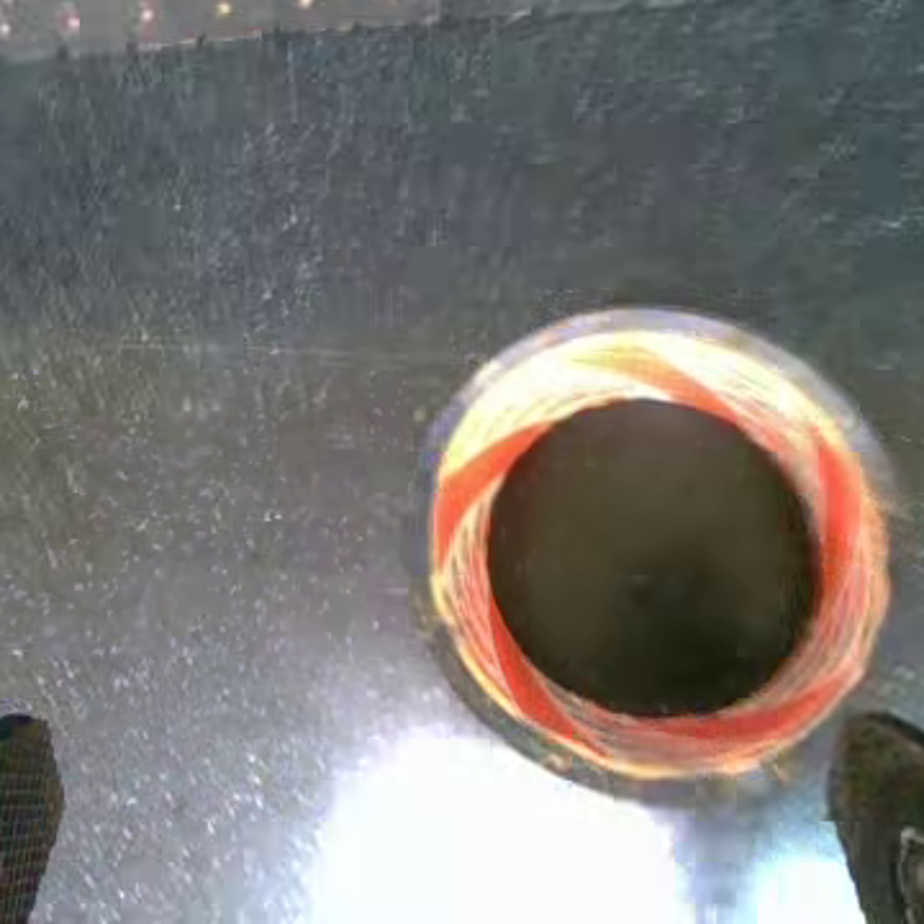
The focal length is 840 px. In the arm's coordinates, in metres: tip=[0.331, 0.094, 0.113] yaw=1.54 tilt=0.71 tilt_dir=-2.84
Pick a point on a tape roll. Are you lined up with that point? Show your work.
Tape roll: pixel (858, 550)
Going straight down, the gripper lands at: (562, 676)
Gap right in the image ≈ 0.057 m
Gap up in the image ≈ 0.027 m
Image right, in the arm's axes = (cos(yaw), sin(yaw)) = (cos(1.54), sin(1.54)) = (0.031, 1.000)
Image up, in the arm's axes = (-sin(yaw), cos(yaw)) = (-1.000, 0.031)
Move = gap right × image right + gap up × image up = 0.057 × (0.031, 1.000) + 0.027 × (-1.000, 0.031) = (-0.025, 0.058) m
Goal = tip + move = (0.331, 0.094) + (-0.025, 0.058) = (0.306, 0.152) m
Length of the move = √((-0.025)² + 0.058²) = 0.063 m
Lined up (within 0.02 m)? 0.063 ≥ 0.02, so no
